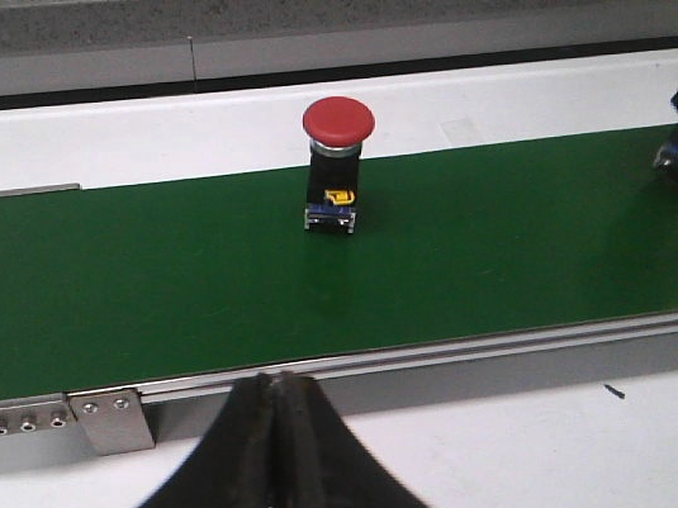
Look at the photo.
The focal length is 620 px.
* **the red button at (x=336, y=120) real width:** 1.5 inches
